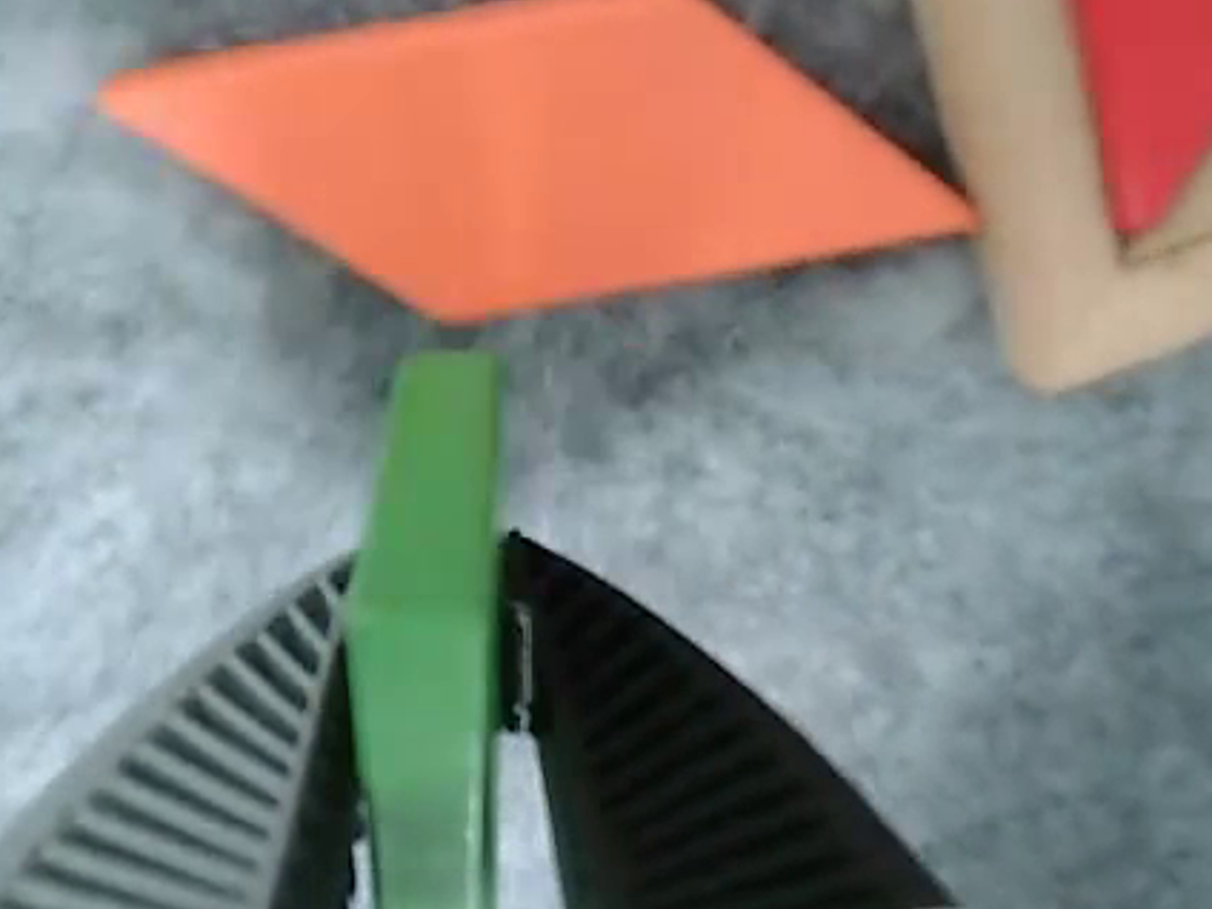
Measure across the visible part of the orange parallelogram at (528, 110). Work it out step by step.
Actual span ~ 2.7 cm
Opposite edges: (509, 0), (562, 301)
Apparent span = sqrt((562 - 509)**2 + (301 - 0)**2) = 306 px
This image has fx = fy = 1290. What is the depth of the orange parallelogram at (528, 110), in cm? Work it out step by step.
Distance from the camera = focal length * actual span / apparent span = 1290 * 2.7 / 306 = 11.4 cm
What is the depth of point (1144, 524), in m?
0.141
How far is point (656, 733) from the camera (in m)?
0.099
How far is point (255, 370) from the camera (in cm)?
12.9
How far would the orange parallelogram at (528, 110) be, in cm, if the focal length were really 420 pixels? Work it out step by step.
Distance from the camera = focal length * actual span / apparent span = 420 * 2.7 / 306 = 3.7 cm
